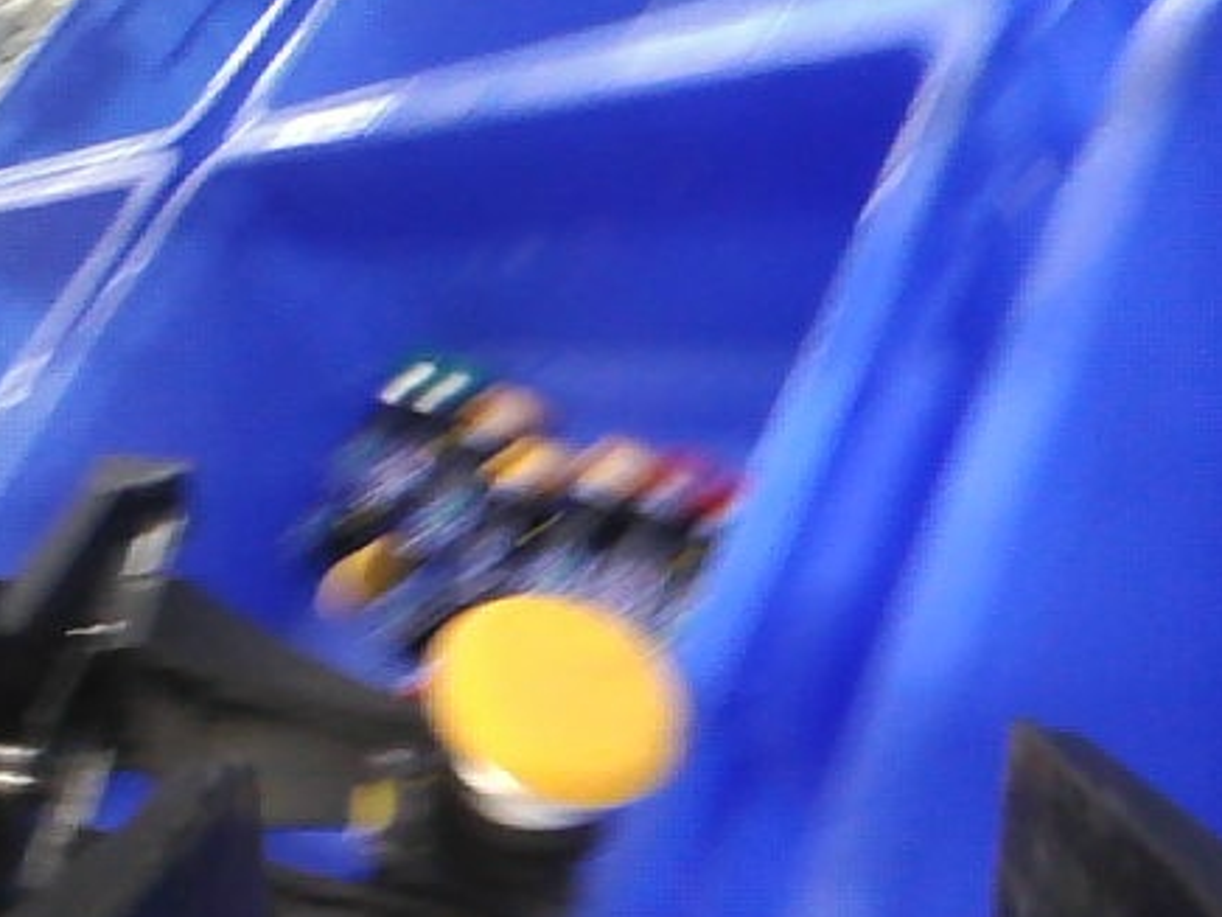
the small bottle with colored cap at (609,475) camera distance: 21.2 inches
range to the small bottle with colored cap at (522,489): 22.5 inches
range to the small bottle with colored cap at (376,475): 25.5 inches
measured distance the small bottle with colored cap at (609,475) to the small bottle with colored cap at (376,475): 6.2 inches
